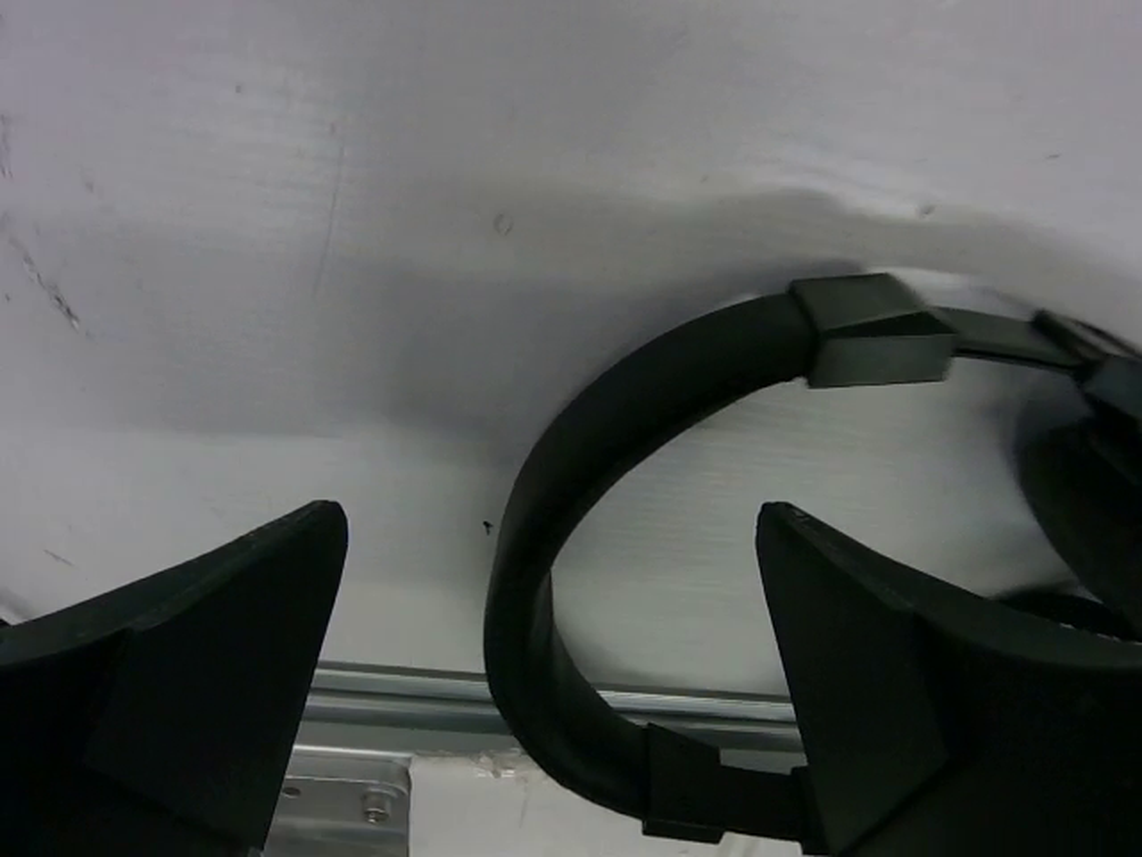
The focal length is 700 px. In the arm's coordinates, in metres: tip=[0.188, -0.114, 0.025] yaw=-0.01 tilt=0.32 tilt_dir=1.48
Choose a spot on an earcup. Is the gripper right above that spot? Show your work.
Earcup: pixel (1080, 474)
Spot straight below the gripper: (548, 514)
Gap right in the picture ≈ 0.118 m
Gap up in the picture ≈ 0.004 m
Picture right, in the arm's axes = (cos(yaw), sin(yaw)) = (cos(-0.01), sin(-0.01)) = (1.000, -0.010)
Picture up, in the arm's axes = (-sin(yaw), cos(yaw)) = (0.010, 1.000)
Move = gap right · picture right + gap up · picture up = 0.118 · (1.000, -0.010) + 0.004 · (0.010, 1.000) = (0.118, 0.003) m
Goal = tip + move = (0.188, -0.114) + (0.118, 0.003) = (0.306, -0.111) m
Distance to move = √(0.118² + 0.003²) = 0.118 m
Lined up (within 0.02 m)? 0.118 ≥ 0.02, so no
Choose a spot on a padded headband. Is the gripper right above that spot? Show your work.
Padded headband: pixel (846, 331)
Spot straight below the gripper: (548, 514)
Gap right in the picture ≈ 0.052 m
Gap up in the picture ≈ 0.047 m
Picture right, in the arm's axes = (cos(yaw), sin(yaw)) = (cos(-0.01), sin(-0.01)) = (1.000, -0.010)
Picture up, in the arm's axes = (-sin(yaw), cos(yaw)) = (0.010, 1.000)
Move = gap right · picture right + gap up · picture up = 0.052 · (1.000, -0.010) + 0.047 · (0.010, 1.000) = (0.052, 0.046) m
Goal = tip + move = (0.188, -0.114) + (0.052, 0.046) = (0.240, -0.068) m
Distance to move = √(0.052² + 0.046²) = 0.069 m
Lined up (within 0.02 m)? 0.069 ≥ 0.02, so no
